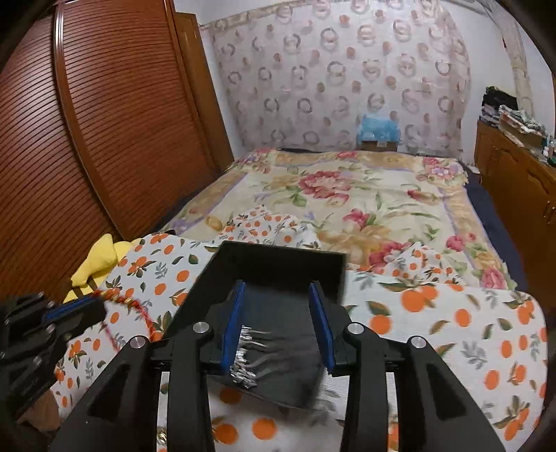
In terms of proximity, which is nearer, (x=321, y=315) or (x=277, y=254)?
(x=321, y=315)

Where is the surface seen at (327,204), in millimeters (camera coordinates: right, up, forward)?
(201, 120, 830)

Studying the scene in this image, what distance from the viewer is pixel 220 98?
1.797 m

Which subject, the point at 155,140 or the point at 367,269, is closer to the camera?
the point at 367,269

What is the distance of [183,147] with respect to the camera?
102.2 centimetres

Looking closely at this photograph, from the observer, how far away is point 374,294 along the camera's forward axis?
0.639ft

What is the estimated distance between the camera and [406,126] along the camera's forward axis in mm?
1411

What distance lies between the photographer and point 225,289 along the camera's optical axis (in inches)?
8.75

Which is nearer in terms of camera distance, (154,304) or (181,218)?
(154,304)

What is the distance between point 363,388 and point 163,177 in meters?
1.120

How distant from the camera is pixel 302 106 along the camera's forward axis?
5.500 ft

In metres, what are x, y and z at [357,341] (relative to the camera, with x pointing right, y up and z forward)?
(0.030, -0.039, 0.068)

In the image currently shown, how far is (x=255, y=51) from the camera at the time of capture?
4.624 ft

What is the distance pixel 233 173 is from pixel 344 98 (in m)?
1.208

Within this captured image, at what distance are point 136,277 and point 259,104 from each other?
199.3 cm

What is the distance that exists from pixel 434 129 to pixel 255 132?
1720mm

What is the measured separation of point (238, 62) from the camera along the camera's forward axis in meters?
1.526
